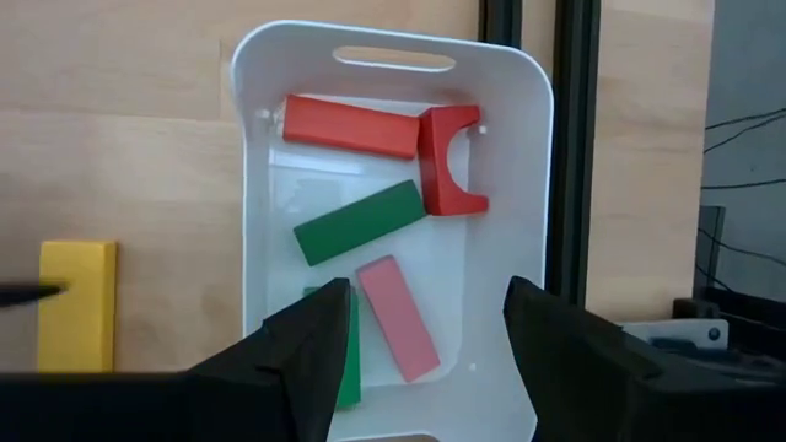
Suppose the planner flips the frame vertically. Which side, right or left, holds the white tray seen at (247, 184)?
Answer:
left
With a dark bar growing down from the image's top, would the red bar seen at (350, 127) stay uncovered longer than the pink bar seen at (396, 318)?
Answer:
no
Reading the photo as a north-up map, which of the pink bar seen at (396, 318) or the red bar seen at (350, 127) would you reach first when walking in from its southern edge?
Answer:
the pink bar
